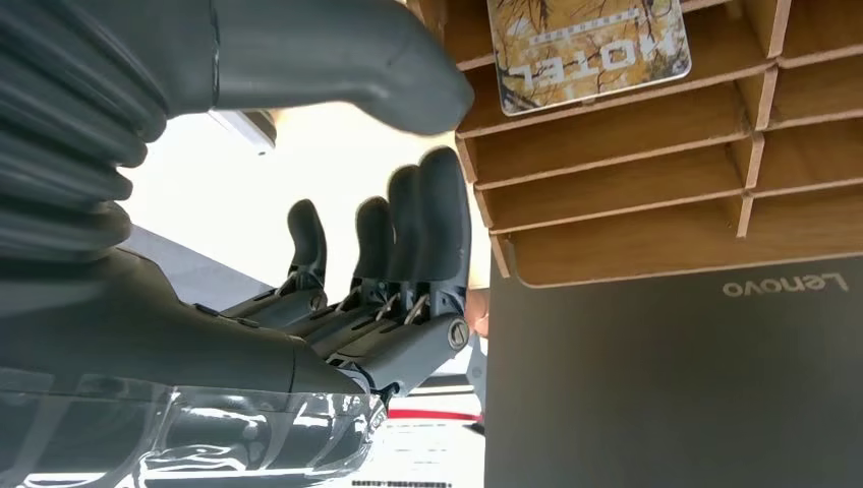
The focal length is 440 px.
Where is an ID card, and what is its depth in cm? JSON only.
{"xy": [582, 50], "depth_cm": 13.1}
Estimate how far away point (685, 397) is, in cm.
23.3
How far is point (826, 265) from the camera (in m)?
0.255
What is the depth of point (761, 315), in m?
0.249
